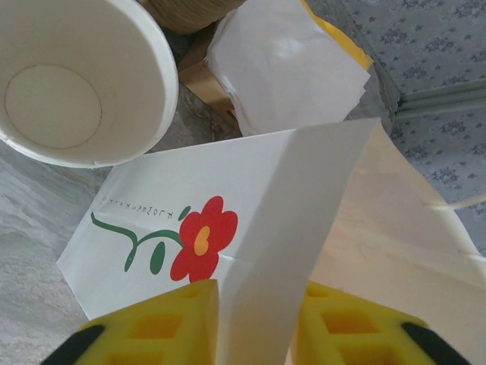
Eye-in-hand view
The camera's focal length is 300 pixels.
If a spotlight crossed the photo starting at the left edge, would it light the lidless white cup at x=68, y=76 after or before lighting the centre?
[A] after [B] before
[B] before
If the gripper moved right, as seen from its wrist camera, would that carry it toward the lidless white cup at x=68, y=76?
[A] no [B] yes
[A] no
